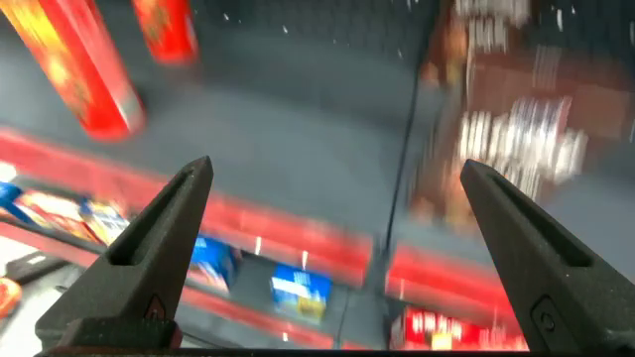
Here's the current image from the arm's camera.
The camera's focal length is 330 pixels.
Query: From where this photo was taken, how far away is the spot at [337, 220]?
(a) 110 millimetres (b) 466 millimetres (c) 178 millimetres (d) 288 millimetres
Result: (d) 288 millimetres
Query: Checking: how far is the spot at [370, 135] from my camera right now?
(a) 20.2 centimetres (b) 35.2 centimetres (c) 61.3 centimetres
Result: (b) 35.2 centimetres
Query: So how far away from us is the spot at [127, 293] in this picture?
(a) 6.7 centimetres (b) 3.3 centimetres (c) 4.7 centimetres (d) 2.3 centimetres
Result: (a) 6.7 centimetres
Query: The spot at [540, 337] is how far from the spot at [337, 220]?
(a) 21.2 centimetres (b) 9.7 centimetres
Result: (a) 21.2 centimetres
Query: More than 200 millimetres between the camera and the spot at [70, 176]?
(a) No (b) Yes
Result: (b) Yes
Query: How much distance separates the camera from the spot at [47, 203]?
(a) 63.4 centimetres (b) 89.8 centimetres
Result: (a) 63.4 centimetres
